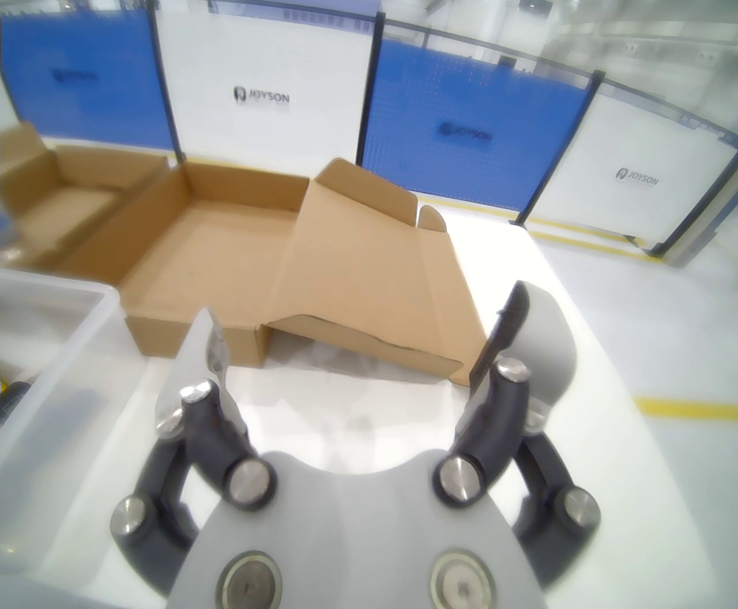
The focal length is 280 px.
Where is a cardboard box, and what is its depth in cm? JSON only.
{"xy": [331, 259], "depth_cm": 34.2}
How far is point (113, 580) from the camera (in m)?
0.16
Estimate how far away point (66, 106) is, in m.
2.03
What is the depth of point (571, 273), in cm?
215.1
